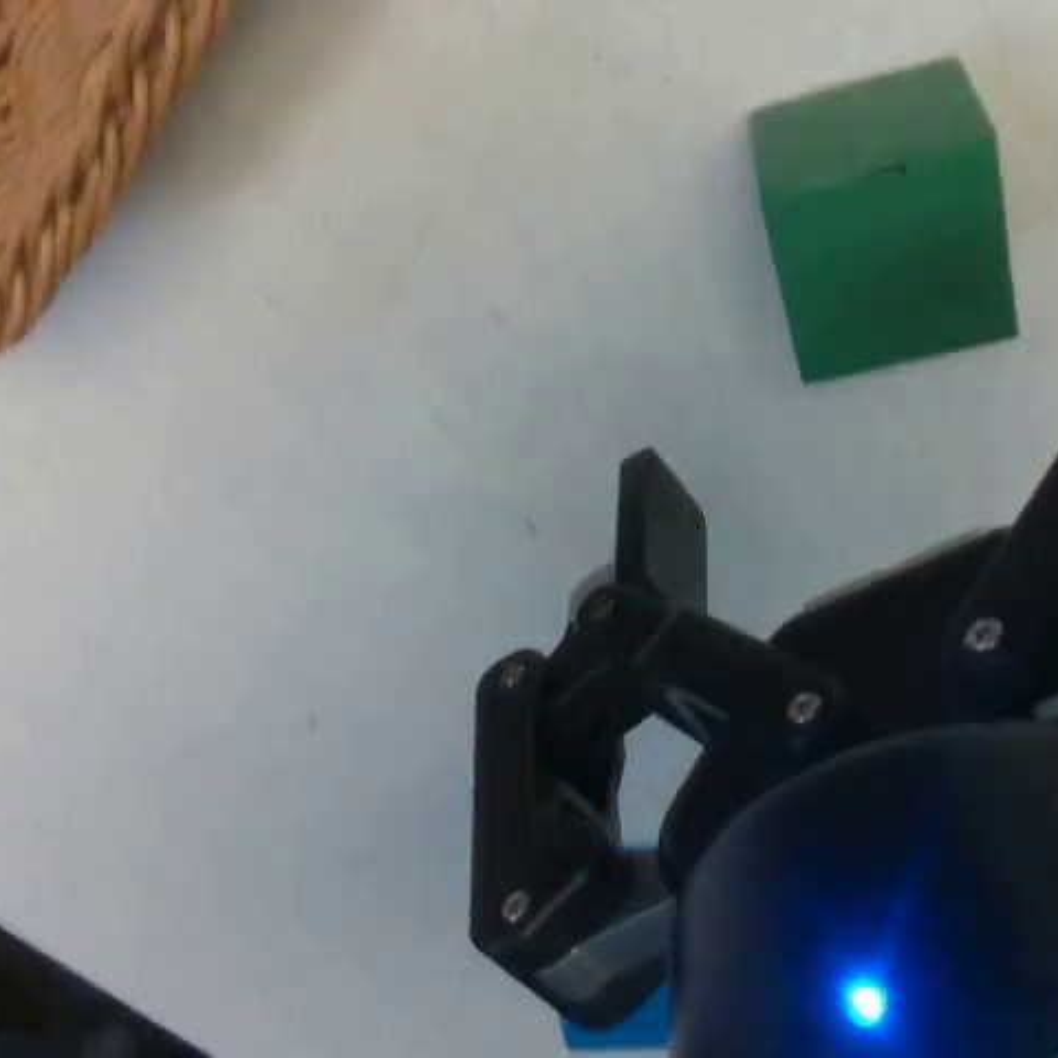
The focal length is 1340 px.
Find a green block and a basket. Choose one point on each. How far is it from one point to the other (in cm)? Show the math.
Green block: at (876, 170), depth: about 28.0 cm
Basket: at (65, 82), depth: about 27.4 cm
Gap across the image: about 16.6 cm
Depth gap = 28.0 - 27.4 = 0.6 cm
Distance = sqrt(gap across the image^2 + depth gap^2) = sqrt(16.6^2 + 0.6^2) = 16.6 cm
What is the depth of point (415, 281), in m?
0.350
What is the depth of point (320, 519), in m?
0.398
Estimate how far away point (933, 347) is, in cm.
30.4
